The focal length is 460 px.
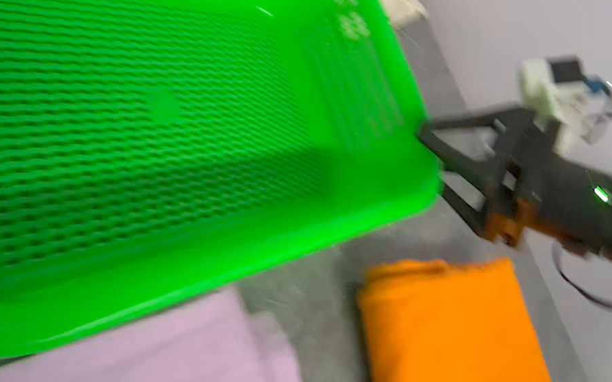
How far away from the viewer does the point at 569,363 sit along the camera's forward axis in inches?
24.81

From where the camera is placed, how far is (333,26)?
0.42 meters

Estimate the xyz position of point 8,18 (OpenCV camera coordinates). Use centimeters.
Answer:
(-18.9, -10.3, 29.1)

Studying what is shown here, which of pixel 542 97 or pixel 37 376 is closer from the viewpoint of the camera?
pixel 37 376

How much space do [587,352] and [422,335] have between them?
1.364 feet

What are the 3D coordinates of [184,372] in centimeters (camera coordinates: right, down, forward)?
(-6.4, 9.0, 24.7)

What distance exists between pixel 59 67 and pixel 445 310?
0.35m

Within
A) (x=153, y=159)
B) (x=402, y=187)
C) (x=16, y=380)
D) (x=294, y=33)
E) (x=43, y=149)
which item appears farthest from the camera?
(x=294, y=33)

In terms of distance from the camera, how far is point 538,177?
305 mm

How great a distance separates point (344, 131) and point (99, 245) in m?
0.23

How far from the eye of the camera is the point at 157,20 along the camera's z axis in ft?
1.20

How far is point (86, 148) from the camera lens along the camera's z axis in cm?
29.4

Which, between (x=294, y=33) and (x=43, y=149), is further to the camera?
(x=294, y=33)

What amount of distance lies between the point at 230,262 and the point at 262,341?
3.29 inches

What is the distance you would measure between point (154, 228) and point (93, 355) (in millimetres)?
98

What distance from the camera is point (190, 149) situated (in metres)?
0.34

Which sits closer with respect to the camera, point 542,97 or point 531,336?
point 542,97

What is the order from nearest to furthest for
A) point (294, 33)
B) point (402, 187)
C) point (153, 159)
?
point (153, 159) < point (402, 187) < point (294, 33)

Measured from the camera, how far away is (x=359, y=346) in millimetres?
392

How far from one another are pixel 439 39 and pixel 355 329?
51.2cm

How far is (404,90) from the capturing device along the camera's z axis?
0.39 m

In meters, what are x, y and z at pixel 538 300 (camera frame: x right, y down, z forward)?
(0.324, 0.142, 0.637)

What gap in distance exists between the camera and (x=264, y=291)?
35.0 cm
